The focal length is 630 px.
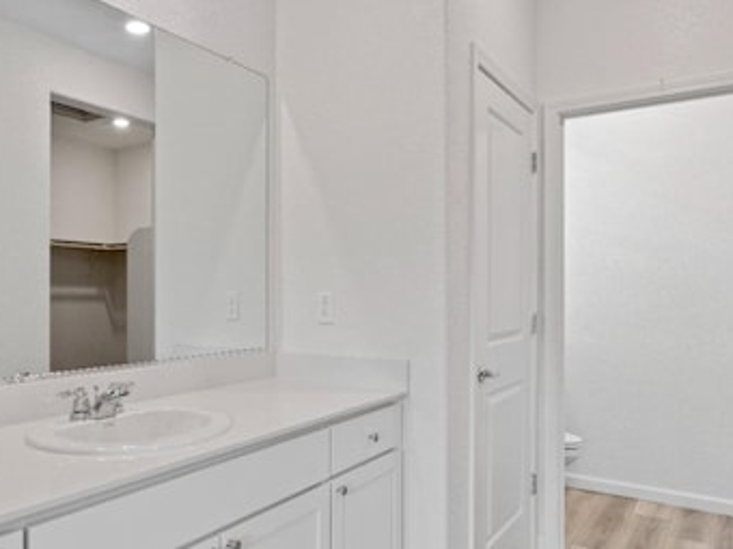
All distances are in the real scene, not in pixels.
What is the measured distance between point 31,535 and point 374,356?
1371 millimetres

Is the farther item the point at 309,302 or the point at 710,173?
the point at 710,173

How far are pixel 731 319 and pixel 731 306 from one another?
0.07 m

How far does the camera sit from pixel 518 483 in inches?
109

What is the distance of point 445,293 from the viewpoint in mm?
2071

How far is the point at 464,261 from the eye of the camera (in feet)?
7.18

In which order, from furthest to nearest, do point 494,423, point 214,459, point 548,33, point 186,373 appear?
point 548,33, point 494,423, point 186,373, point 214,459

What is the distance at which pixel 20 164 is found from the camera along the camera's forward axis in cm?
151

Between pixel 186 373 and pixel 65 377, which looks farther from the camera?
pixel 186 373

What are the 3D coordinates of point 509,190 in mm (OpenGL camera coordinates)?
(548, 333, -2670)

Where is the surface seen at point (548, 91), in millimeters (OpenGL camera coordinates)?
(780, 813, -3010)

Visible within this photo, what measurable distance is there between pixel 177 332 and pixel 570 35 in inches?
85.2

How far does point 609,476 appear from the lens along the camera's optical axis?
388 cm

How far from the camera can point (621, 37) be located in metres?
2.88

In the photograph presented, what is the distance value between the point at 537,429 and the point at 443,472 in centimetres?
104

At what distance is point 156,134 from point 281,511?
3.93ft

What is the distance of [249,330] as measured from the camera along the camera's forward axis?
2.25 m

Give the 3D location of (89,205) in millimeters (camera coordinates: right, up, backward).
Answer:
(-795, 198, -1709)

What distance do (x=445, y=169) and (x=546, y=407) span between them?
4.66 feet

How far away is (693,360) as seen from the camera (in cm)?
372

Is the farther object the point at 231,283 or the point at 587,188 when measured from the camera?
the point at 587,188

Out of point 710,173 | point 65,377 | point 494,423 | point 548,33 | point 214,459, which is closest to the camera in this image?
point 214,459

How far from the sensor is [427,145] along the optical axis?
2105mm
